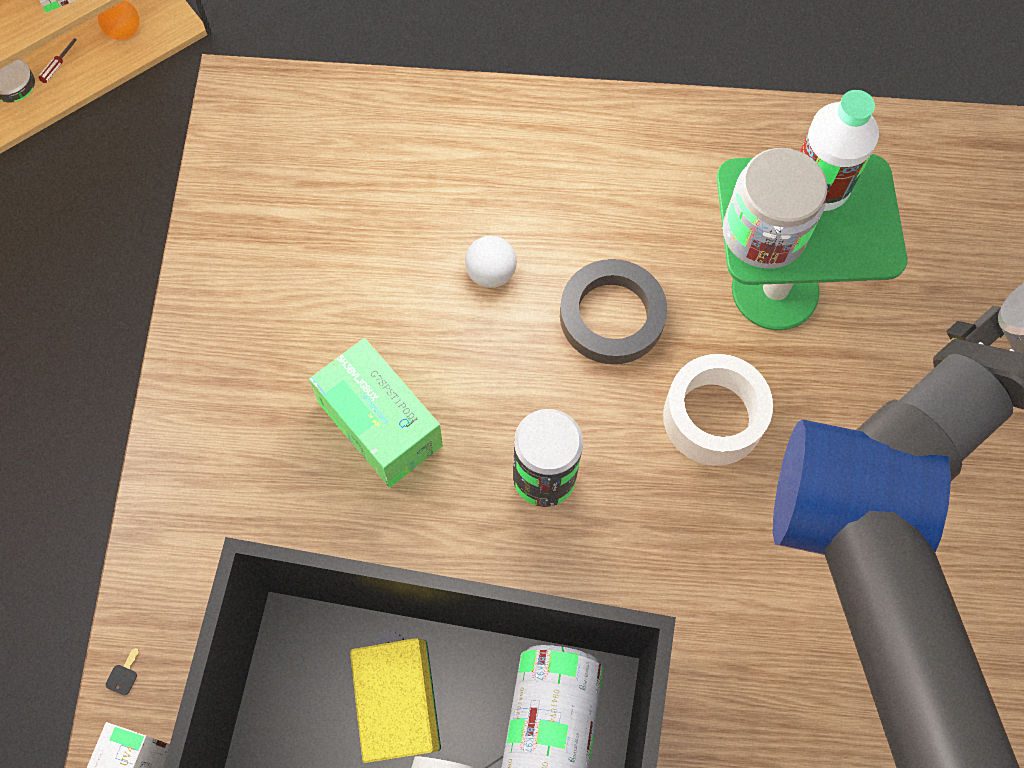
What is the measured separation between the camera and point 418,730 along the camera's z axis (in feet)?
3.703

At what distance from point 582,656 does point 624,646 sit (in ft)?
0.310

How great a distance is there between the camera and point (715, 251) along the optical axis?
1372 mm

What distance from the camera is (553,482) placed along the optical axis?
117.7 cm

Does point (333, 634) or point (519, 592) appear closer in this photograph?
point (519, 592)

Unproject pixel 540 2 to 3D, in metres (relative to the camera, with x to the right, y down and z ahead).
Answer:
(0.057, -0.769, 2.458)

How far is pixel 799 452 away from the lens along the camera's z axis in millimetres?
908

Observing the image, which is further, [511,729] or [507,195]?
[507,195]

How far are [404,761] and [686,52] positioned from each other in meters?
1.674

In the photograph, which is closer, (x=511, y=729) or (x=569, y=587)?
(x=511, y=729)

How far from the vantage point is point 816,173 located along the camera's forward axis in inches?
43.47

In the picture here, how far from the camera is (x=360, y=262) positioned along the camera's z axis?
4.471 feet

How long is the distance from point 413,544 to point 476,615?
0.439 feet

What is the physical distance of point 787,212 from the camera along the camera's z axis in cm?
108.9

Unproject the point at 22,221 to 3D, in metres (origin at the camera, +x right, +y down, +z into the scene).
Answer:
(-0.909, -0.302, 2.265)

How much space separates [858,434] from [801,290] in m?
0.461

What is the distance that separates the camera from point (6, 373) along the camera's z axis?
84.84 inches
